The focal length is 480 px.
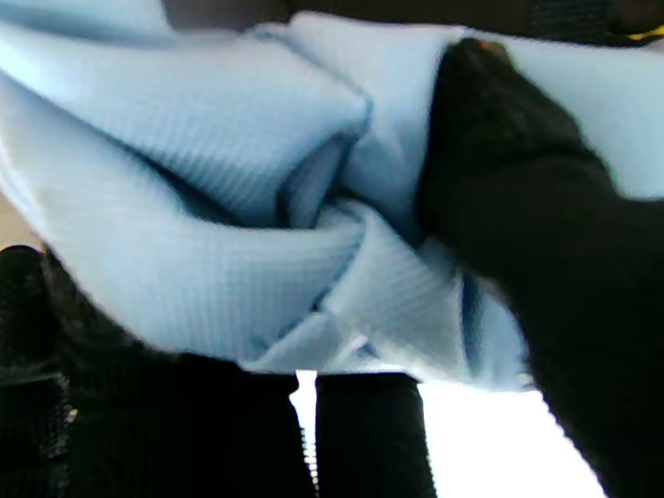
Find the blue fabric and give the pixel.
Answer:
(160, 208)

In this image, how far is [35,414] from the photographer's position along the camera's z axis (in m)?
0.097

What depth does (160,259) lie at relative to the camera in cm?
7.5

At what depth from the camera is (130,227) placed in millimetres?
75

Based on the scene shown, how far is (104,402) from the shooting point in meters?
0.079
